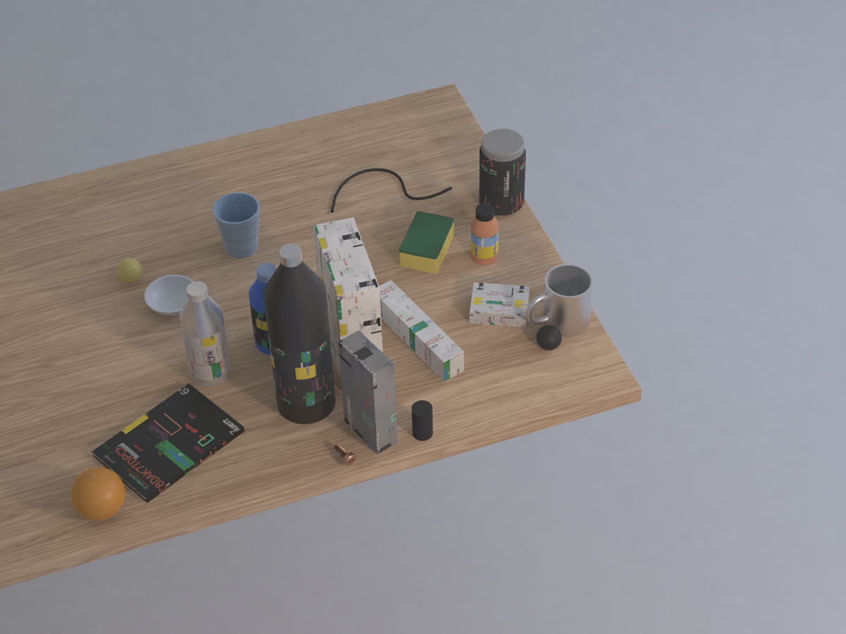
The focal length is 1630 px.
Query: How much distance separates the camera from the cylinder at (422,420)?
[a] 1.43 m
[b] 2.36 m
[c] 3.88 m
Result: [b]
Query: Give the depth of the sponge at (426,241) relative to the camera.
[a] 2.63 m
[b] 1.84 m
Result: [a]
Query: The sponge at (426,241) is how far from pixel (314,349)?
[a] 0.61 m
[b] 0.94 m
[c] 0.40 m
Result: [c]
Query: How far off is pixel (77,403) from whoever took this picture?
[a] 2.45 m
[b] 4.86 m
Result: [a]
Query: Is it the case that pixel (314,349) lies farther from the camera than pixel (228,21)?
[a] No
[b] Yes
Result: [a]
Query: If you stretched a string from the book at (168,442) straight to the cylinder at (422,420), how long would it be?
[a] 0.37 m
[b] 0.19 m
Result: [a]
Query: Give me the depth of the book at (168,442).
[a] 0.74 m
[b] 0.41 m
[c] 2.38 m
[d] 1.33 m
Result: [c]
